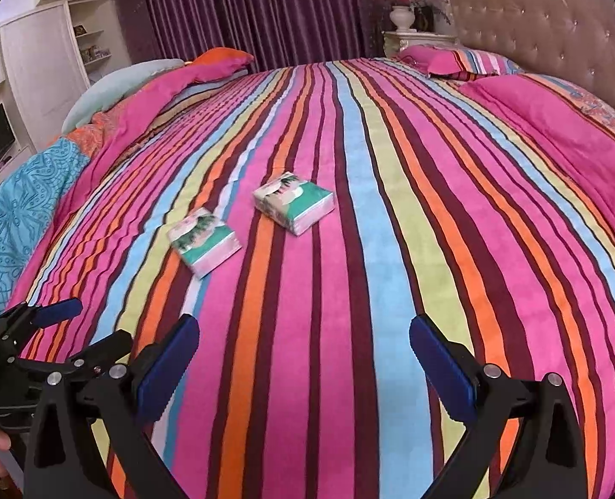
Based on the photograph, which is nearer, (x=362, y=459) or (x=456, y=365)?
(x=456, y=365)

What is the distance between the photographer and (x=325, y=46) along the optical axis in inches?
76.61

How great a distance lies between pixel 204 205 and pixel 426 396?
0.995 feet

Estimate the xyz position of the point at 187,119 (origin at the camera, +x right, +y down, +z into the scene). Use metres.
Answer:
(-0.371, -0.399, 0.667)

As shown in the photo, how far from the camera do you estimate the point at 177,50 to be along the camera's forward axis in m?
1.87

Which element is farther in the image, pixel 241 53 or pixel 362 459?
pixel 241 53

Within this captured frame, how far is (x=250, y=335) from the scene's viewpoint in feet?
0.59

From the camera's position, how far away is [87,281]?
0.829 ft

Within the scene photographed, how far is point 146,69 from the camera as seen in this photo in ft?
2.06

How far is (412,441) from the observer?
0.11 meters

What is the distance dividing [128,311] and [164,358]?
0.19 meters

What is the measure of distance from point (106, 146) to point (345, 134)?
600mm

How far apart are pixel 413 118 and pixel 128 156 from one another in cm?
69.2

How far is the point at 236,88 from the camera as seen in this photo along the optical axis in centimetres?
89.9

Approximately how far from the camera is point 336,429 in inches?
4.99

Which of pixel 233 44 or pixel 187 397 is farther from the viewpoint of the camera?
pixel 233 44

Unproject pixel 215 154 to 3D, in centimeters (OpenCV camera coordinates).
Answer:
(-15.6, -16.1, 40.2)
